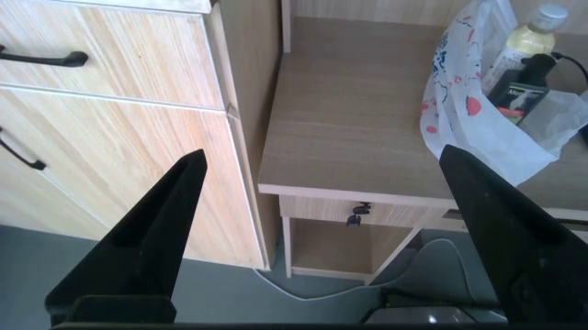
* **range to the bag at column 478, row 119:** 428 mm.
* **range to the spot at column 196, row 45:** 318 mm.
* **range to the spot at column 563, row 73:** 621 mm.
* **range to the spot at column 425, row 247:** 1129 mm.
